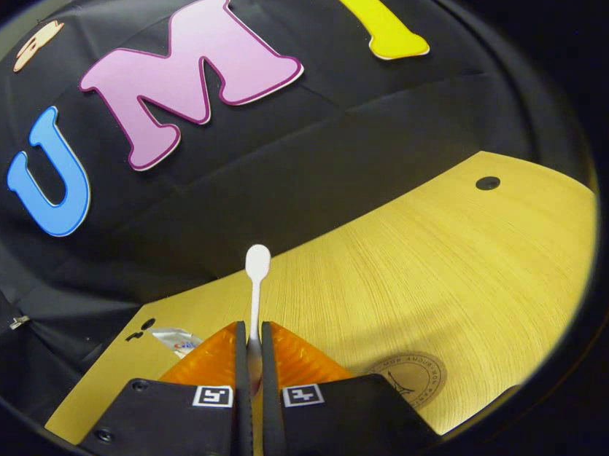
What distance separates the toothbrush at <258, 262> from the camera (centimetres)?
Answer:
15.7 cm
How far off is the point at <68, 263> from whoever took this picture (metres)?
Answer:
0.381 m
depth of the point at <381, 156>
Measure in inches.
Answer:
16.2 in
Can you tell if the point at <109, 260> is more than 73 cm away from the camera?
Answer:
no
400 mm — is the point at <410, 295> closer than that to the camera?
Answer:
yes
